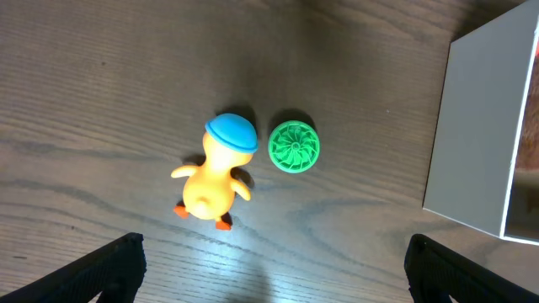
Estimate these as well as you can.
In the frame, the small orange-yellow duck relative to the round green ribbed disc is on the left.
Toward the small orange-yellow duck, the round green ribbed disc must move in the image in this vertical direction: down.
